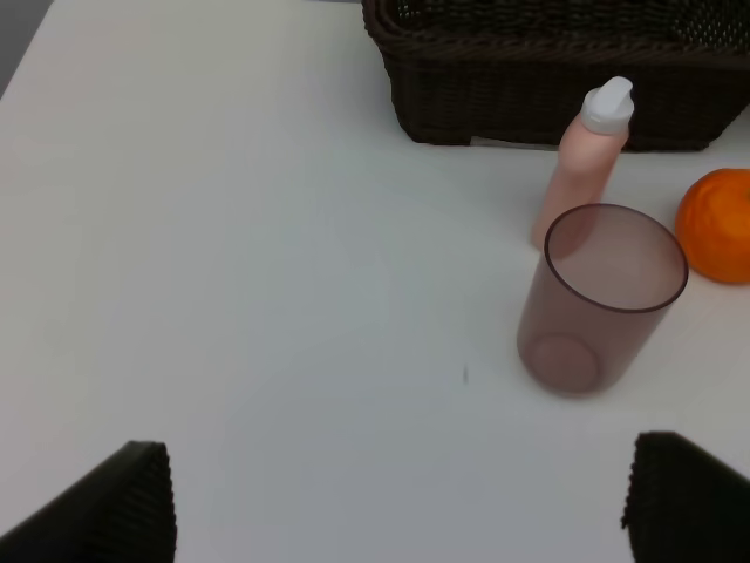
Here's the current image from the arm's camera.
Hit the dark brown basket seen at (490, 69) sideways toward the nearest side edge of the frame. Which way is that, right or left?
right
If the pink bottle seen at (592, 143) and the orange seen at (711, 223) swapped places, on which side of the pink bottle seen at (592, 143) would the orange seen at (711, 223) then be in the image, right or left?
left
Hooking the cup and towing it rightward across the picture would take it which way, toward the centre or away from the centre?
away from the centre
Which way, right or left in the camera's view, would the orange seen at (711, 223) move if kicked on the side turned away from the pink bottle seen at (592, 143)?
left
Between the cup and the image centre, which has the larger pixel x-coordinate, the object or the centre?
the object
